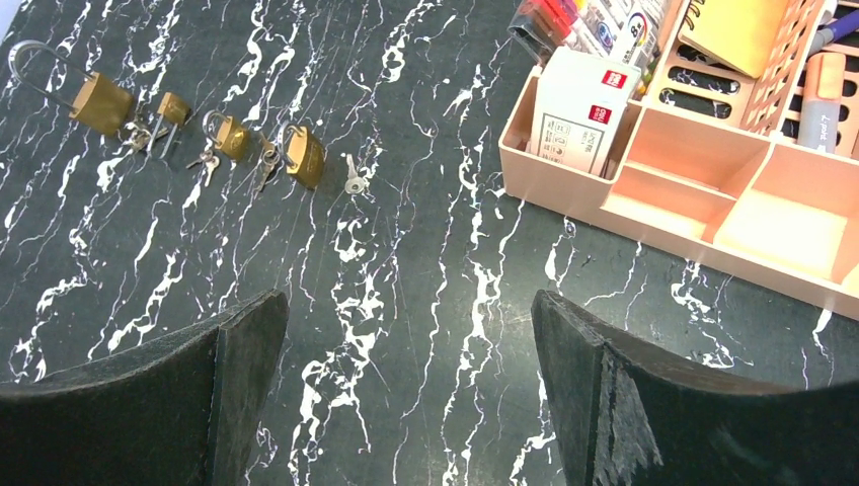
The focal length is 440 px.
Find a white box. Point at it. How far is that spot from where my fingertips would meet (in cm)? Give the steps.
Where the fingertips would meet: pixel (407, 299), depth ≈ 14.9 cm
White box: pixel (578, 112), depth ≈ 27.6 cm
Forward = object depth − fingertip depth = 27.6 − 14.9 = 12.7 cm
Right of the fingertips ≈ 10.2 cm
Down from the fingertips ≈ -10.3 cm
Straight-line distance = √(forward² + right² + down²) = √(12.7² + 10.2² + (-10.3)²) = 19.3 cm
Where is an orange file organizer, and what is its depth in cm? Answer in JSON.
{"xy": [709, 203], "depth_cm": 31.2}
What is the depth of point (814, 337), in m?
0.318
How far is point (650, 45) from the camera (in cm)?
36.5
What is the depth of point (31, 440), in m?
0.054
